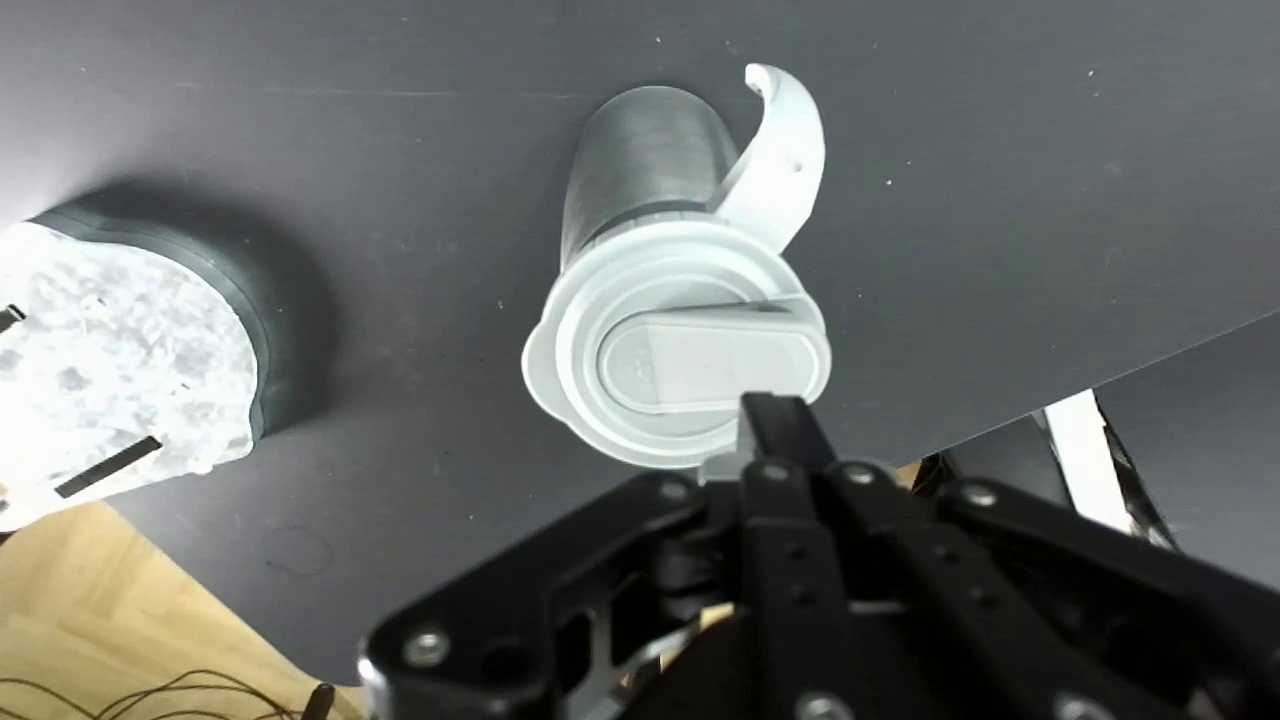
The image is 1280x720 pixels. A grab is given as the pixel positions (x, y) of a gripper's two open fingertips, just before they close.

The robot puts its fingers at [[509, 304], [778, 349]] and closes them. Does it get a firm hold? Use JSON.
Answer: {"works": false, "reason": "finger_hits_object"}

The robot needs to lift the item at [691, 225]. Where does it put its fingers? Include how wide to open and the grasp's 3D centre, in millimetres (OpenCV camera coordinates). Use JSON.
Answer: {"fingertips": [[567, 218], [740, 402]], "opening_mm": 87, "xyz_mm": [5, -15, 238]}

